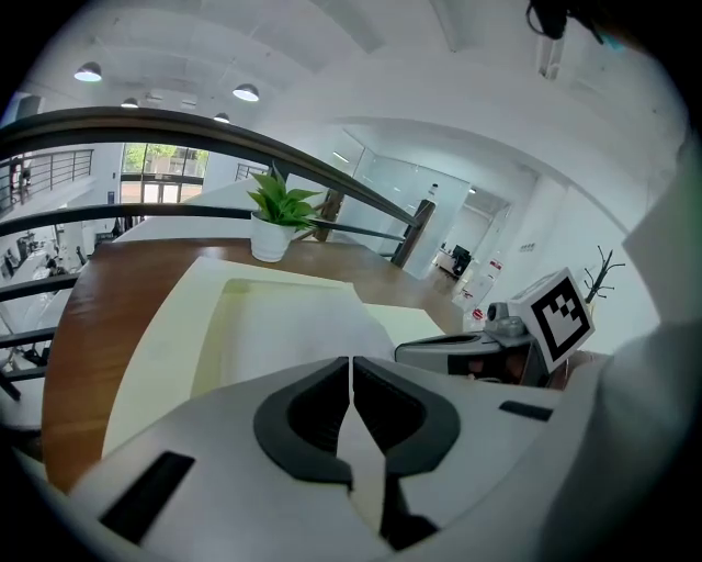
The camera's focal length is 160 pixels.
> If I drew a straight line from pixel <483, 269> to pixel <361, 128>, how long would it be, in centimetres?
361.6 centimetres
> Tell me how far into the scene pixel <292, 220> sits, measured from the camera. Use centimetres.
32.2 centimetres
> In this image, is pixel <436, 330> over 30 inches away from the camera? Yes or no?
no
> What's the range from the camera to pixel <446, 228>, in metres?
3.072 metres
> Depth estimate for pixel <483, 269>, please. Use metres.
2.238 metres
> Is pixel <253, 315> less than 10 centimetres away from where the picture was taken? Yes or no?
no
